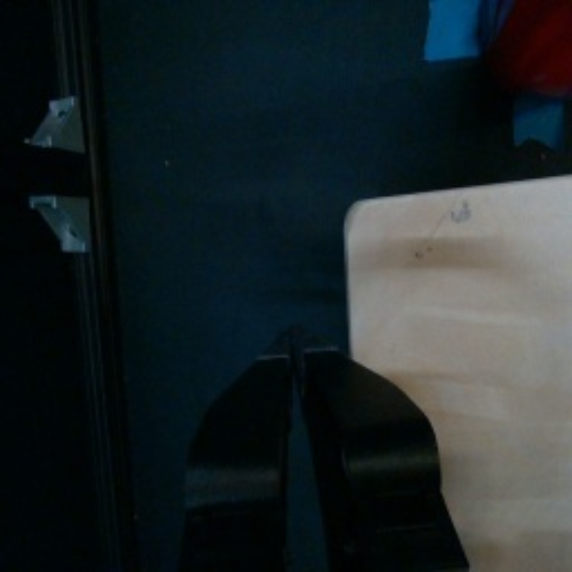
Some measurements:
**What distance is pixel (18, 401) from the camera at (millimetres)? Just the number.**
224

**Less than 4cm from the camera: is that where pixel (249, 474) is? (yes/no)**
no

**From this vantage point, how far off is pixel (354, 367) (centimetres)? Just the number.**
10.1

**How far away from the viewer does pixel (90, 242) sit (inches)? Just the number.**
9.9

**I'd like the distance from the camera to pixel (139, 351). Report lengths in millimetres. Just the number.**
262

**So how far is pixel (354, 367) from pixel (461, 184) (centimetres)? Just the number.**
15.0

